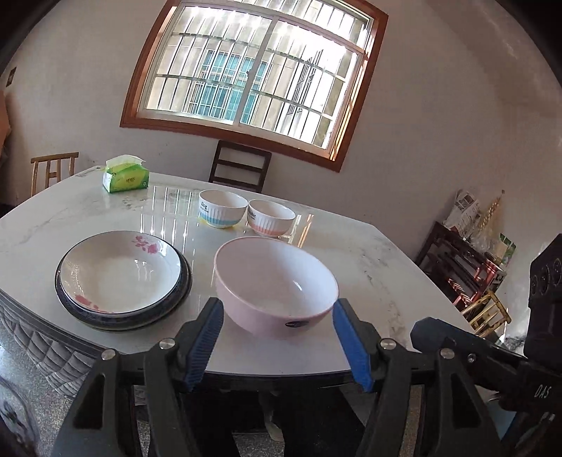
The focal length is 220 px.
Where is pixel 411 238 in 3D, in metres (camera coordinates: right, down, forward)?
(1.392, -0.044, 1.927)

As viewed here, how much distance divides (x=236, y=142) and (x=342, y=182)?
2.620ft

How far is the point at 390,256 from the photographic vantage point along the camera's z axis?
2.216 feet

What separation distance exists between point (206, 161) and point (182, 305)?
3.821 feet

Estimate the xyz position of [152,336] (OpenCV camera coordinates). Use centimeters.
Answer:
(-14.0, 10.5, 19.6)

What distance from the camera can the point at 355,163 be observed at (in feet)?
4.670

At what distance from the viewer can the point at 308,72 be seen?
1.211 m

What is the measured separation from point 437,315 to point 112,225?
772 millimetres

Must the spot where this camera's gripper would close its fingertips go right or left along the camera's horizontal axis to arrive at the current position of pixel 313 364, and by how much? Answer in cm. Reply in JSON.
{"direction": "right", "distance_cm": 4.5}

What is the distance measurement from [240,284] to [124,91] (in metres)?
1.464

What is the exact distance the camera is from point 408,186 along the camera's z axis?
1615 mm

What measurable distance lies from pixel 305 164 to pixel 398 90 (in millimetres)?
1033

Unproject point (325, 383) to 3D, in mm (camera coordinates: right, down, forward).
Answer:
(61, 178, 228)

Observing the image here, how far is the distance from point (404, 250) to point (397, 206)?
22.17 inches

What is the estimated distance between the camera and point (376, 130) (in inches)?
51.85

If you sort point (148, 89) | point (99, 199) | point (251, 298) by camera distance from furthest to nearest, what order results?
point (148, 89)
point (99, 199)
point (251, 298)

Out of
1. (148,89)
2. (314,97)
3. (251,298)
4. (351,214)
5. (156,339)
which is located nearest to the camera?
(156,339)

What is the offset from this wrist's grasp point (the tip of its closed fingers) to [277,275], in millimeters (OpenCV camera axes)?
(1, 12, 180)

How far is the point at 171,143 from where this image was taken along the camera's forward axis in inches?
43.50

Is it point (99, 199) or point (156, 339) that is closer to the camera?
point (156, 339)

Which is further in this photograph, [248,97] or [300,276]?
[248,97]

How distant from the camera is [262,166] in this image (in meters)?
1.307

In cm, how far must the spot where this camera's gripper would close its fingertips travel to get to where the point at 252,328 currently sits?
8.6

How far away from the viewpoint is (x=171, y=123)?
1.041 m

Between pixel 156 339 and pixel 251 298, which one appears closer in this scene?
pixel 156 339

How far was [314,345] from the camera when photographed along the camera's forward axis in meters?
0.263

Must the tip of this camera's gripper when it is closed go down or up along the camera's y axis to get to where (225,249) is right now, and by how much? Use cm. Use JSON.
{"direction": "up", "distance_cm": 2.7}
